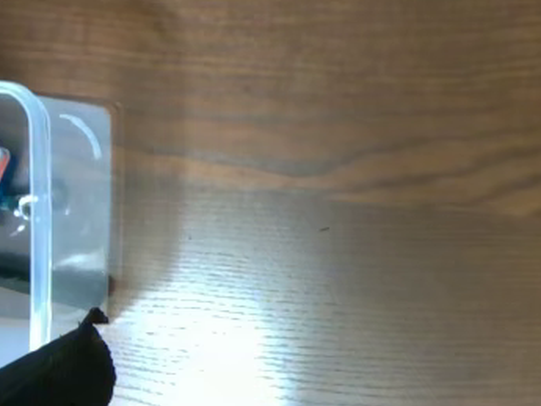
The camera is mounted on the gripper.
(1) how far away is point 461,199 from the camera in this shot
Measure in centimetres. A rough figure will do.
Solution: About 33 centimetres.
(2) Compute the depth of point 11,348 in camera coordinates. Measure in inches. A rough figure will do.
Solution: Roughly 16 inches from the viewpoint.
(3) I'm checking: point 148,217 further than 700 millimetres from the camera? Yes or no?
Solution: No.
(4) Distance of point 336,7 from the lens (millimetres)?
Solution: Approximately 326 millimetres.
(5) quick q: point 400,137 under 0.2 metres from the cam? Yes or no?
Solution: No.
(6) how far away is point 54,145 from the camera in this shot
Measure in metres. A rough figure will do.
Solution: Depth: 0.38 metres.
